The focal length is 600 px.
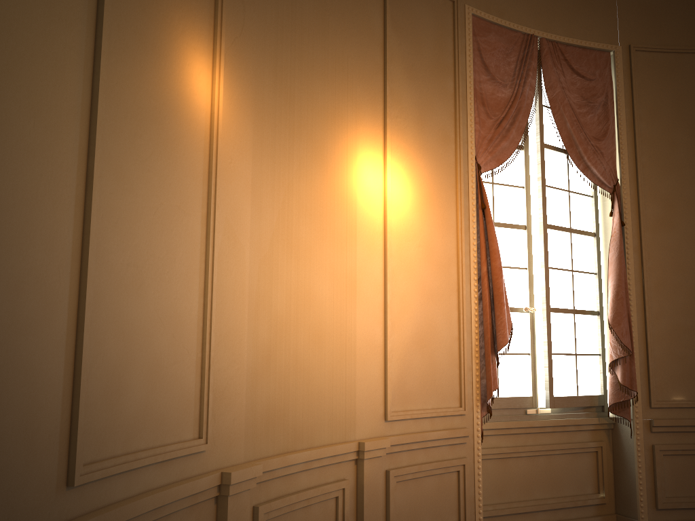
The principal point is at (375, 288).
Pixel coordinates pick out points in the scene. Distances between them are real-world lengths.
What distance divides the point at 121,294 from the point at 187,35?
3.35 ft

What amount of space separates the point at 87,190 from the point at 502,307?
279cm

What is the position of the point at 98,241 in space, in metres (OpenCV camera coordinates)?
(-0.76, -0.13, 1.65)

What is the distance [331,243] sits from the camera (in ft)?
10.1

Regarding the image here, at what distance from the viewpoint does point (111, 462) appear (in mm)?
1666

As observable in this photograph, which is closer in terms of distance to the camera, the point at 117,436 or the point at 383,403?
the point at 117,436

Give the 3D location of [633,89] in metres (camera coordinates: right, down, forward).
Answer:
(2.01, -1.54, 4.68)

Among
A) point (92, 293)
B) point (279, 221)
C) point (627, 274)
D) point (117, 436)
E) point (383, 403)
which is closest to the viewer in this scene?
point (92, 293)

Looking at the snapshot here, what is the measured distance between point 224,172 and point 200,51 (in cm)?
45

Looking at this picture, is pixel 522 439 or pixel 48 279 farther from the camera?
pixel 522 439

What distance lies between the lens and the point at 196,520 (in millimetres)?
2114

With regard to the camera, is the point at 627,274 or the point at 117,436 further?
the point at 627,274

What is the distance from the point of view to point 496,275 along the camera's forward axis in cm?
390

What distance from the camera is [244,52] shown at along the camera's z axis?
2.55 m

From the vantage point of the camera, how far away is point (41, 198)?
55.7 inches

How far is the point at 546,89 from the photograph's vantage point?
4511mm

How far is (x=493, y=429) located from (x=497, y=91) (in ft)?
7.73

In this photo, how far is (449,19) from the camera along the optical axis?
13.4 ft

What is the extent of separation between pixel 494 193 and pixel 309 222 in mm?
1949

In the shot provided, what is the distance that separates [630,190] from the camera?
4.59 meters

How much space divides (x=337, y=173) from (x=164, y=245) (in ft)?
4.47

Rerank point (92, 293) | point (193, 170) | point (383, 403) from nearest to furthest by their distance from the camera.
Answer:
point (92, 293), point (193, 170), point (383, 403)

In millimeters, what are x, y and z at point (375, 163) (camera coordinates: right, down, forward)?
(2, -714, 3450)
